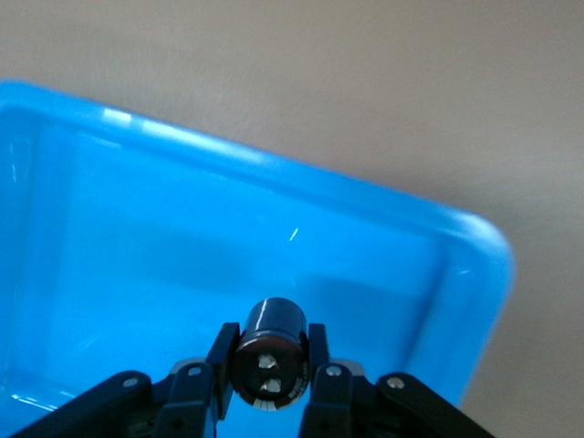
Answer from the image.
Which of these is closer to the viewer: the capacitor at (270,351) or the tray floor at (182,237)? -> the capacitor
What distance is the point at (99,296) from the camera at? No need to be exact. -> 26 centimeters
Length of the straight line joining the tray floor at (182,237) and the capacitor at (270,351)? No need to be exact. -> 14 centimeters
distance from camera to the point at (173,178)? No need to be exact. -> 24 centimeters
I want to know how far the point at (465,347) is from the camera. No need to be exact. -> 21 centimeters
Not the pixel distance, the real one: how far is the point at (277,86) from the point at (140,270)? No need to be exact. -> 16 centimeters
